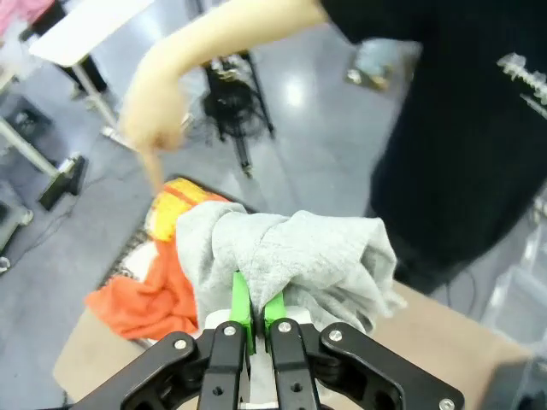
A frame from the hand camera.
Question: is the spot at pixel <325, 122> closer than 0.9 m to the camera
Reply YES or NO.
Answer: NO

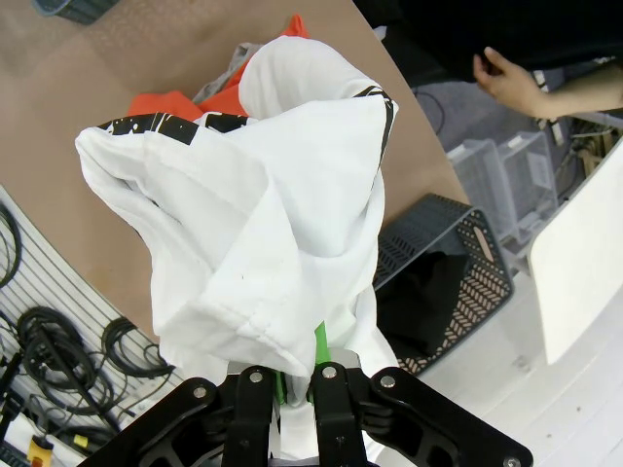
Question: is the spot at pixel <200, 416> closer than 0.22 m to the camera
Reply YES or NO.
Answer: YES

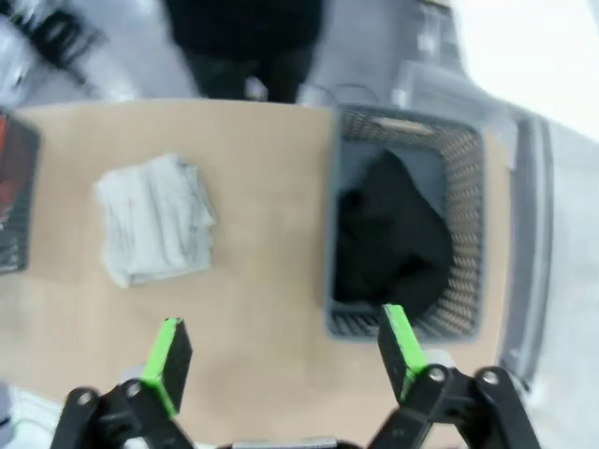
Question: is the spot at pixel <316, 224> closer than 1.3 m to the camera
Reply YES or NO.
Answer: YES

